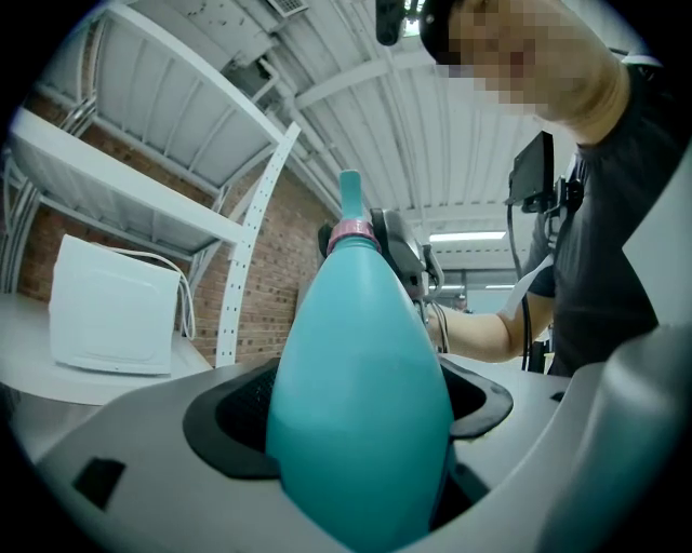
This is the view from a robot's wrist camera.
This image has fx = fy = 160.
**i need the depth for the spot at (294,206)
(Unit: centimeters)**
149.6 cm

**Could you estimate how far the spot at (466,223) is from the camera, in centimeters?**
240.1 cm

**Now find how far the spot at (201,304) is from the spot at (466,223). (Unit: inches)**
135.7 in

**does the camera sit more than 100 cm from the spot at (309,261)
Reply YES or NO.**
YES

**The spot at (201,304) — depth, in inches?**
30.2 in

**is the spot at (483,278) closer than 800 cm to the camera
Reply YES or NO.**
YES

